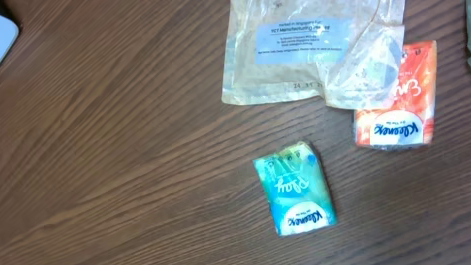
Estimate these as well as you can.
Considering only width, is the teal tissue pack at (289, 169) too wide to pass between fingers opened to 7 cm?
nope
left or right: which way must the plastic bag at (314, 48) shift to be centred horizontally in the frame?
left
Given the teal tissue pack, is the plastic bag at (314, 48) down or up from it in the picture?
up
